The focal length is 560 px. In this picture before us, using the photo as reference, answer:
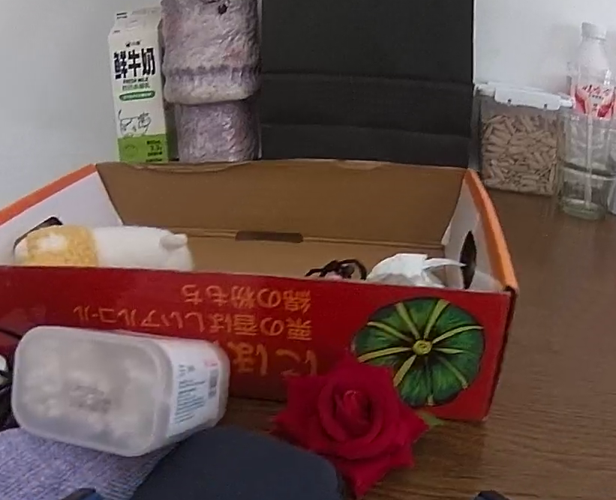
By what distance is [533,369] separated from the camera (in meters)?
0.304

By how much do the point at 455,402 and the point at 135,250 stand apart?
0.747 feet

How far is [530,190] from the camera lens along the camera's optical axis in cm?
65.8

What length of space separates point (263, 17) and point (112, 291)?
0.511m

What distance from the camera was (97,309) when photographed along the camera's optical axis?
269mm

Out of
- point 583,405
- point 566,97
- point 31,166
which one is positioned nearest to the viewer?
point 583,405

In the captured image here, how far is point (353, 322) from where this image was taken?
0.247m

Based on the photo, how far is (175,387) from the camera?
0.620 feet

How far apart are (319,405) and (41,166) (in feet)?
3.000

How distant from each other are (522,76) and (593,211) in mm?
231

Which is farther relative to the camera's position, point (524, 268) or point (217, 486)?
point (524, 268)

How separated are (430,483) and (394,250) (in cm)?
26.5

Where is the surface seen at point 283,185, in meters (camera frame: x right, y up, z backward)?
(-0.020, 0.055, -0.475)

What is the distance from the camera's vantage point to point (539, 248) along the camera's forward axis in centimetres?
49.1

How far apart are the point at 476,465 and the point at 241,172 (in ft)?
1.060

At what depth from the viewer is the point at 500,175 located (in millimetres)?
661

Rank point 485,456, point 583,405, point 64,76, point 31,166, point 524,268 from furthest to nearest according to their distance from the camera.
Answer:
point 31,166
point 64,76
point 524,268
point 583,405
point 485,456

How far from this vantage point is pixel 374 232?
1.561 ft

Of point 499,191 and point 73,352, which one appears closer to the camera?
point 73,352

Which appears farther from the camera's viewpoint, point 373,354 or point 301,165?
point 301,165

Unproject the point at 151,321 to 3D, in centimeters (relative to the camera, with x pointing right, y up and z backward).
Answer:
(-7.7, -3.4, -26.6)

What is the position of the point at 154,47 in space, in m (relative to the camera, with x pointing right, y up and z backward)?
(-0.209, 0.292, -0.730)

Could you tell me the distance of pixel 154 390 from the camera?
182 millimetres
